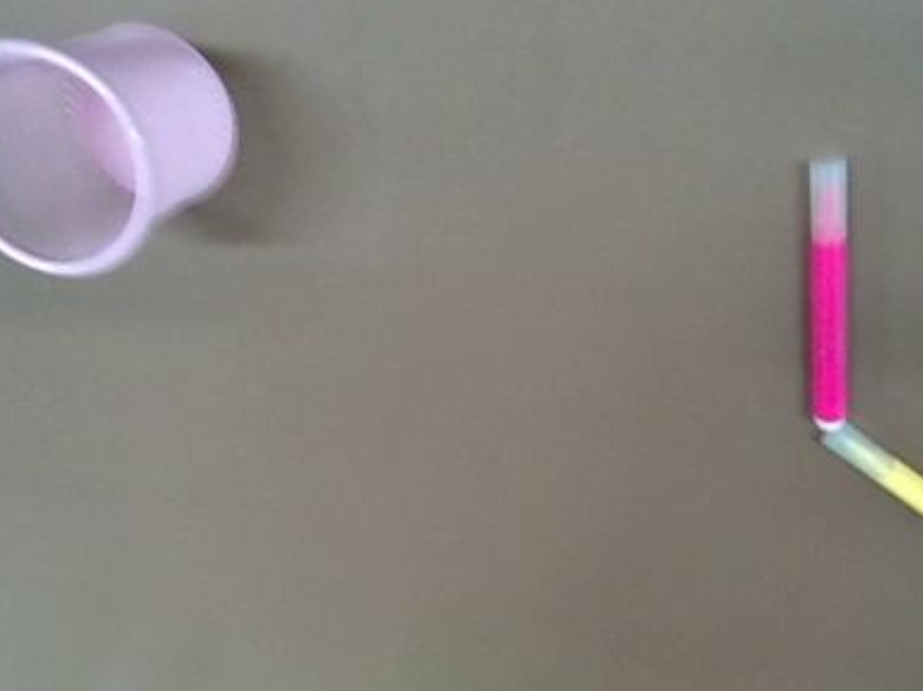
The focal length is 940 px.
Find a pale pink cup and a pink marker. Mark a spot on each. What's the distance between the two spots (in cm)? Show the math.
Pale pink cup: pixel (68, 146), depth ~ 44.4 cm
Pink marker: pixel (829, 172), depth ~ 40.8 cm
Offset in the image plane ~ 35.0 cm
Depth offset = 44.4 - 40.8 = 3.6 cm
Straight-line distance = sqrt(offset in the image plane**2 + depth offset**2) = sqrt(35.0**2 + 3.6**2) = 35.2 cm
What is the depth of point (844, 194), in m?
0.412
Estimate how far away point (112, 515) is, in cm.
56.9
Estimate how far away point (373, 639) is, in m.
0.584
